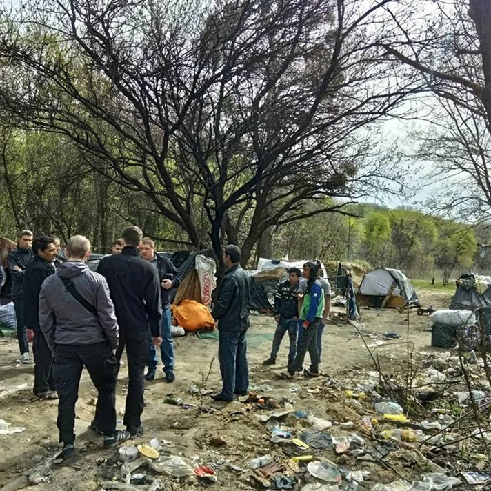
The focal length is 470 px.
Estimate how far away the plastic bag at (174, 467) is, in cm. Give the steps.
Opposite edges: (149, 462), (194, 470)
Physical size ≈ 35.5 cm
Apparent size = √((194 − 149)² + (470 − 462)²) = 46 px
Depth = focal length × physical size / apparent size = 470 × 35.5 / 46 = 362.7 cm
